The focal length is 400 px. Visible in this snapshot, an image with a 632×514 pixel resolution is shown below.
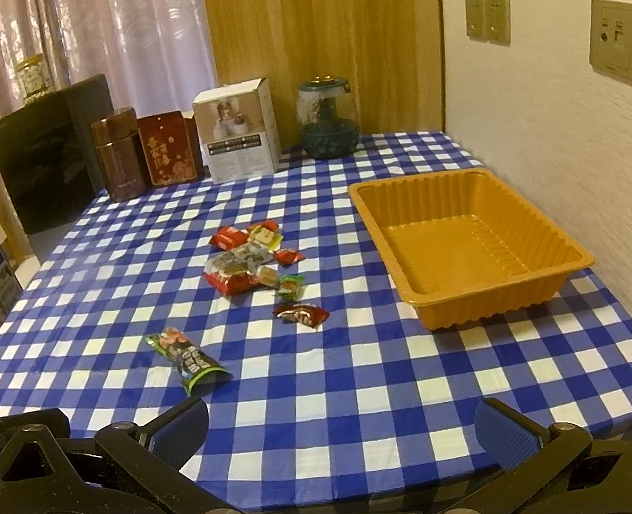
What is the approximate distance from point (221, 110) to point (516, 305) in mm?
629

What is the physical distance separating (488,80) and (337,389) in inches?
24.22

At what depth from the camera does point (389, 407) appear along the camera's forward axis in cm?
32.8

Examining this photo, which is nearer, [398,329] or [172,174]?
[398,329]

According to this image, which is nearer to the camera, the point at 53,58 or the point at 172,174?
the point at 172,174

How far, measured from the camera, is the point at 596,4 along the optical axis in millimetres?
315

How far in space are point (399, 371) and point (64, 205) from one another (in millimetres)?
1092

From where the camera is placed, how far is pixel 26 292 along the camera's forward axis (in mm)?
585

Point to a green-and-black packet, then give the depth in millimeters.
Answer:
(187, 357), 393 millimeters

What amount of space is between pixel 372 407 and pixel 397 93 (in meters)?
0.767

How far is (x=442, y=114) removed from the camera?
3.016ft

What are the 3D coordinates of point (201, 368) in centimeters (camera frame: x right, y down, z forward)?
(-11.2, 10.6, 37.7)

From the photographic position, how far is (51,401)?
1.237 feet

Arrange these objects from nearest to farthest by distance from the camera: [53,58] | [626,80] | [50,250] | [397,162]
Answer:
[626,80]
[397,162]
[50,250]
[53,58]

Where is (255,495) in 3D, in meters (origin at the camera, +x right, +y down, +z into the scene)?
(-0.049, 0.181, 0.274)

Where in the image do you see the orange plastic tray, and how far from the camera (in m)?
[469,247], 0.515 m

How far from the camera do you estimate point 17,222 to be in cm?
155.1

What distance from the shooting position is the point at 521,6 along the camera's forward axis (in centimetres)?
48.0

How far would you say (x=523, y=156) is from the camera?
0.587 m
